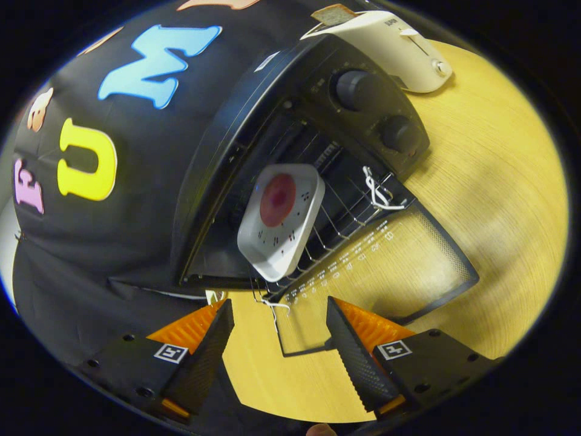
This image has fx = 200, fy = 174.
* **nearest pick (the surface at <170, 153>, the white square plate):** the white square plate
